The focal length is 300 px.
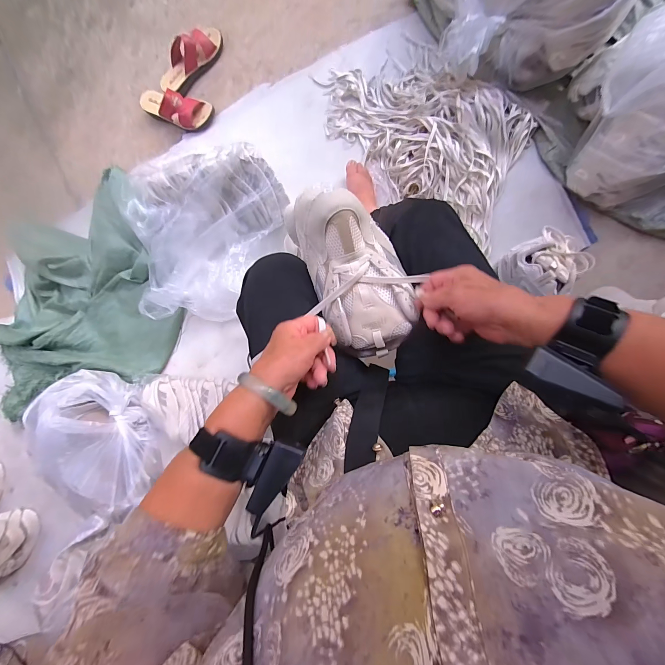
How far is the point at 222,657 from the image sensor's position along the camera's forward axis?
16.0cm

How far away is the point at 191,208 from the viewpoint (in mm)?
724

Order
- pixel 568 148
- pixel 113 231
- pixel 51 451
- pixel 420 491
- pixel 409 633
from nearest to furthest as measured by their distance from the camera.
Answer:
1. pixel 409 633
2. pixel 420 491
3. pixel 51 451
4. pixel 568 148
5. pixel 113 231

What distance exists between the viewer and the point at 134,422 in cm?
75.5

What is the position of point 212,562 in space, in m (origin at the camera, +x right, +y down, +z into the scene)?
(-0.105, 0.201, 0.259)

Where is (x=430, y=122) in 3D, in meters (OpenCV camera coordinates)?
(0.239, -0.511, 0.719)

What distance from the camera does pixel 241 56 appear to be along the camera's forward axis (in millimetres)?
865

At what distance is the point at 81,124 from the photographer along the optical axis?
3.128 ft

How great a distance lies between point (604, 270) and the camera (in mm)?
743

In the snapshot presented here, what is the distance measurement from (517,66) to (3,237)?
5.485ft

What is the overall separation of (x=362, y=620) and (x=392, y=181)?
33.07 inches

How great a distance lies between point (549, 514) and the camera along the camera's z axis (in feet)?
0.57

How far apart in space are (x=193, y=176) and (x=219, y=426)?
0.68 m

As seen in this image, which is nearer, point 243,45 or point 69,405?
point 69,405

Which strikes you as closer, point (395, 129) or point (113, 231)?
point (395, 129)

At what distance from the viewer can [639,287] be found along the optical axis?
736mm

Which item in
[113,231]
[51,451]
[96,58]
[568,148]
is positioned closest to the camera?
[51,451]

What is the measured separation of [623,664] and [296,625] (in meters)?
0.14

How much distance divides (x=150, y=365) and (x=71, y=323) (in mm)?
281

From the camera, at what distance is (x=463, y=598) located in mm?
144

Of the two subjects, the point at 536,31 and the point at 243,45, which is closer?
the point at 536,31

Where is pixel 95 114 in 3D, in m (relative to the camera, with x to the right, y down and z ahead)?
(-0.755, -0.694, 0.943)

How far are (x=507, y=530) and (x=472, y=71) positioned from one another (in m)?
0.90
